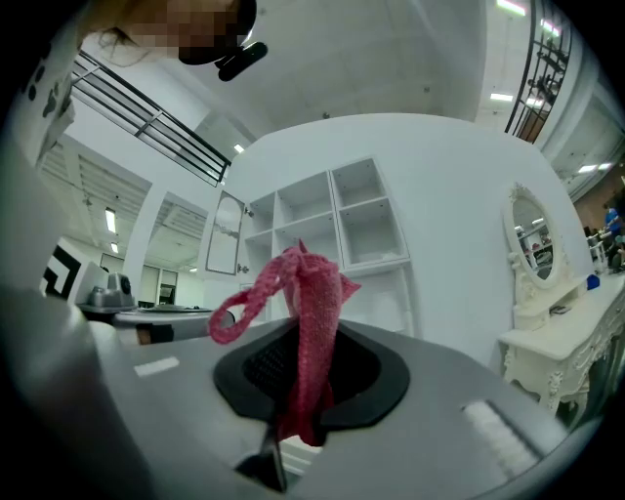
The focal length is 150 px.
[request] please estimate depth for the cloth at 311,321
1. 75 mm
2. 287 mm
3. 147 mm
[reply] 1
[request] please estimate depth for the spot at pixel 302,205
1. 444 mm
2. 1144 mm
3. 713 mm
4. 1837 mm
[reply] 2
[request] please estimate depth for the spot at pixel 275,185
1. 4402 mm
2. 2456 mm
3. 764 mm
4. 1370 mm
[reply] 4
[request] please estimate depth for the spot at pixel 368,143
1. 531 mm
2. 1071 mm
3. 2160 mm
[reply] 2
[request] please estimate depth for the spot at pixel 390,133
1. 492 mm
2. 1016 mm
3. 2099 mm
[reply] 2
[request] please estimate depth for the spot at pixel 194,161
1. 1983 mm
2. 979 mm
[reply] 1
